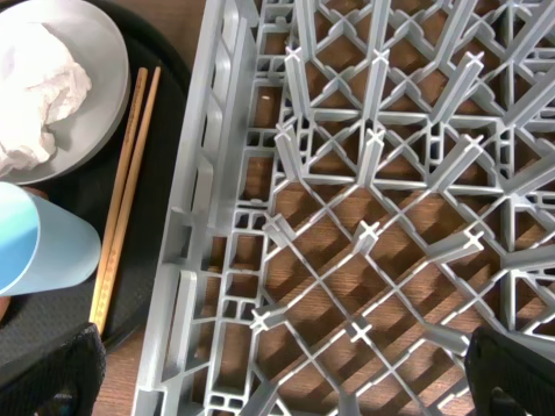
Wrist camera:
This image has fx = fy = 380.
(1) What's the depth to the chopsticks located at column 126, row 184? Measure in inches. Format: JSON
Solution: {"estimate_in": 13.1}
(2) camera to the surface at column 107, row 266 distance pls
Measure in inches. Format: JSON
Solution: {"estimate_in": 12.5}
(3) In this picture, how far from the camera is the cup located at column 11, row 250? Measure in inches. Format: JSON
Solution: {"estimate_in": 11.8}
(4) Tell me the distance between the camera and the surface at column 198, row 59. Measure in inches. Format: JSON
Solution: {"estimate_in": 9.5}
(5) Report the depth value at the surface at column 477, row 201. Measure in inches. Format: JSON
Solution: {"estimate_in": 11.4}
(6) What is the direct line distance between the cup located at column 11, row 250 and the chopsticks located at column 126, row 184? Measure in inches. Format: JSON
Solution: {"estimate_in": 4.0}
